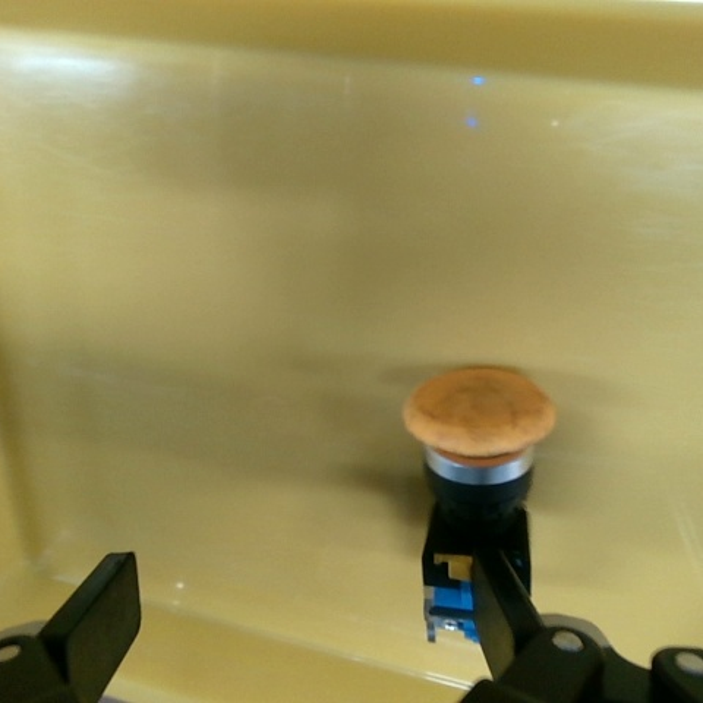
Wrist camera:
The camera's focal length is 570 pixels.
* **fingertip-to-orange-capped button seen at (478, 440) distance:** 6.5 centimetres
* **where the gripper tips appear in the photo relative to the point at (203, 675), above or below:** above
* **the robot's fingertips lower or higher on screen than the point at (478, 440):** lower
